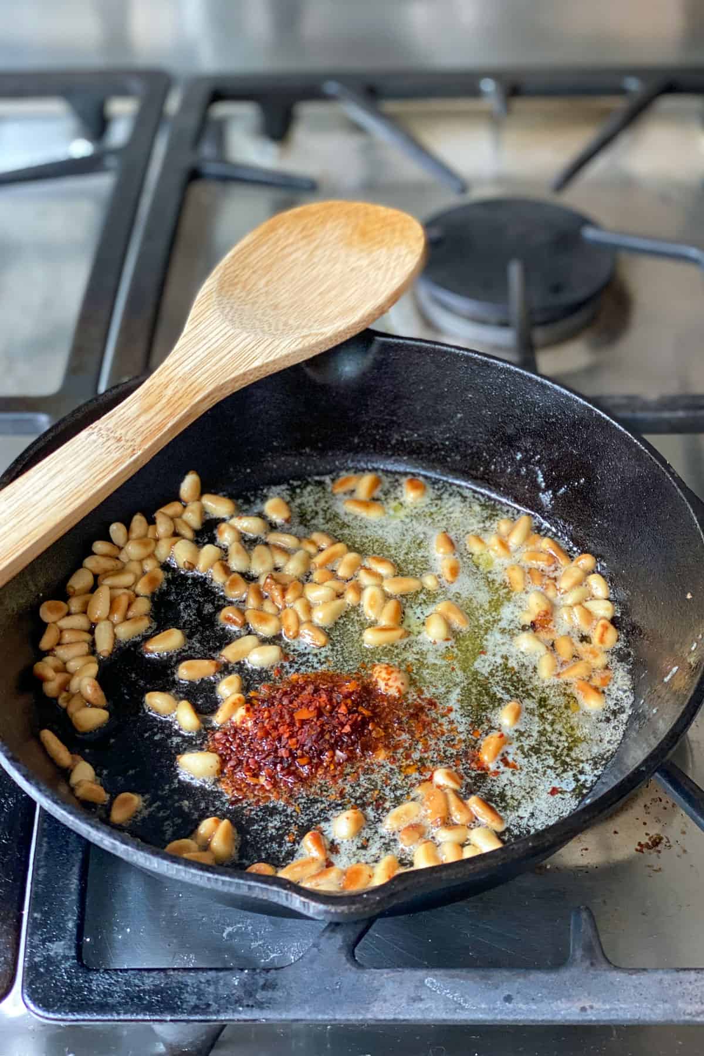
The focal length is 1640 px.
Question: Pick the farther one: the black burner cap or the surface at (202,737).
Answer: The black burner cap

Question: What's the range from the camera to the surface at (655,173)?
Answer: 35.5 inches

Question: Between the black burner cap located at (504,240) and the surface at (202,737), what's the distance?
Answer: 12.2 inches

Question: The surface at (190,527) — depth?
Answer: 28.1 inches

